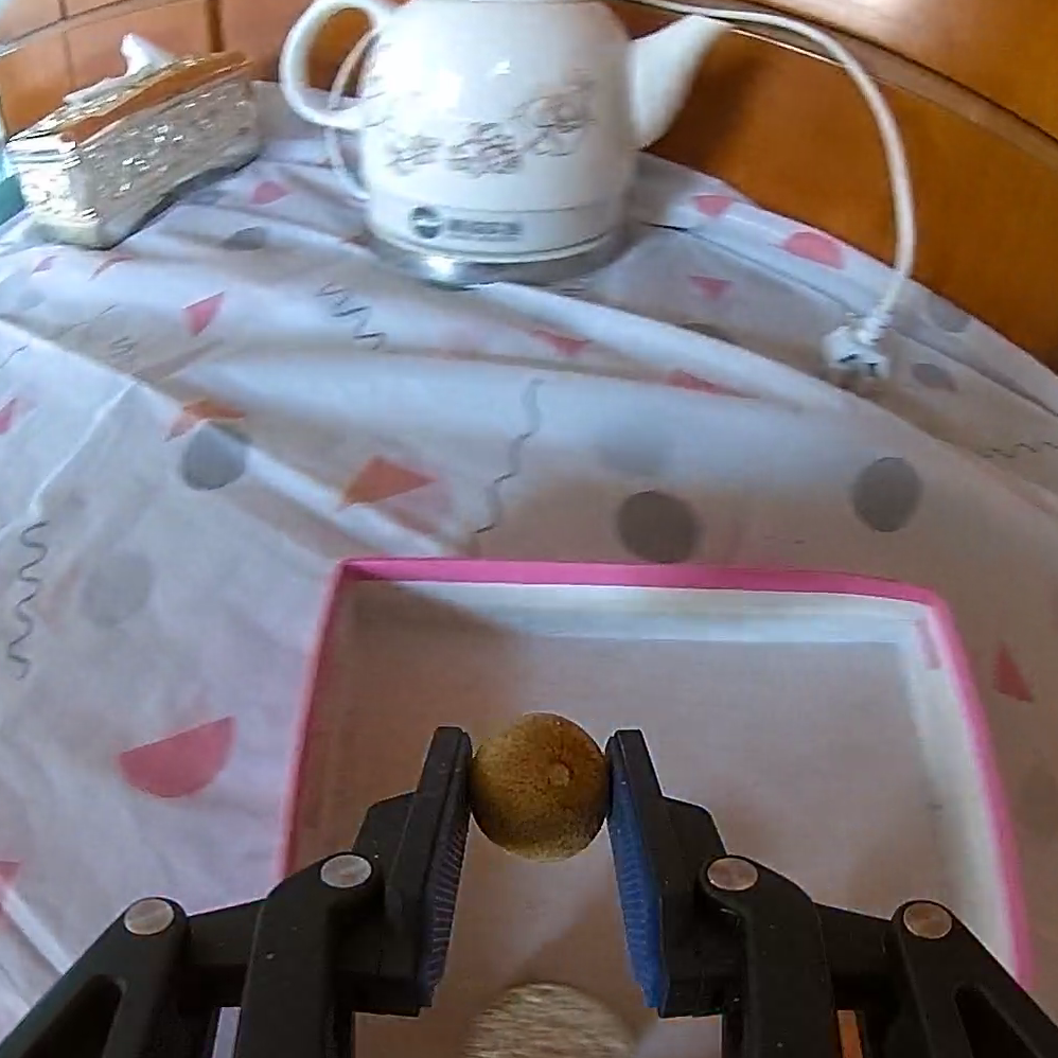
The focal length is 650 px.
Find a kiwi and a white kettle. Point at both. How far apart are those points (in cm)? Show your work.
Kiwi: at (542, 777), depth ~ 10.3 cm
White kettle: at (507, 108), depth ~ 23.3 cm
Offset in the image plane ~ 23.9 cm
Depth offset = 23.3 - 10.3 = 13.0 cm
Distance = sqrt(offset in the image plane**2 + depth offset**2) = sqrt(23.9**2 + 13.0**2) = 27.2 cm
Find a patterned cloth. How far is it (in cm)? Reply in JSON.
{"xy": [41, 519], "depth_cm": 20.5}
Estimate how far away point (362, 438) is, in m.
0.237
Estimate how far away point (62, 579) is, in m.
0.191
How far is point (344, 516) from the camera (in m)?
0.214
